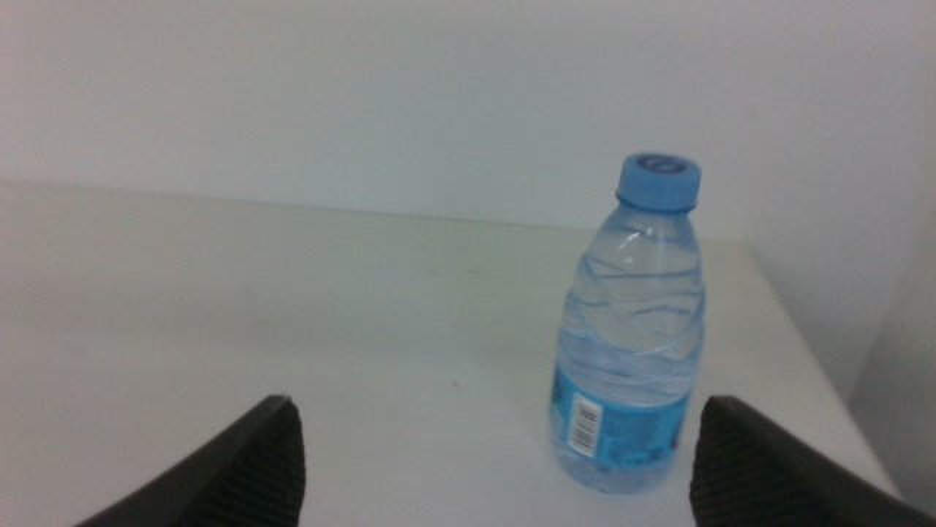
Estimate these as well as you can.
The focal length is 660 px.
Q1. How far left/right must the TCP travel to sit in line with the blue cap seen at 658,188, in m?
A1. 0.066 meters to the right

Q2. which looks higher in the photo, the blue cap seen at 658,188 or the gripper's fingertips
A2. the blue cap seen at 658,188

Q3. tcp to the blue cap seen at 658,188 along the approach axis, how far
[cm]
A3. 15.0 centimeters

